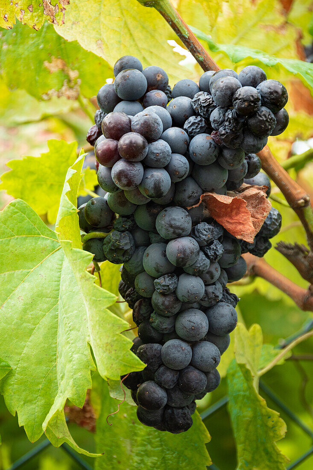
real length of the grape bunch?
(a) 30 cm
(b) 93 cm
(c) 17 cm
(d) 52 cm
(c)
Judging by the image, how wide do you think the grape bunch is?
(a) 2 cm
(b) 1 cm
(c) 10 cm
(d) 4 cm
(c)
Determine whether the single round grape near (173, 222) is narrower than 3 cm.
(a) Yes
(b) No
(a)
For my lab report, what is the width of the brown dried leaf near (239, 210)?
3 cm
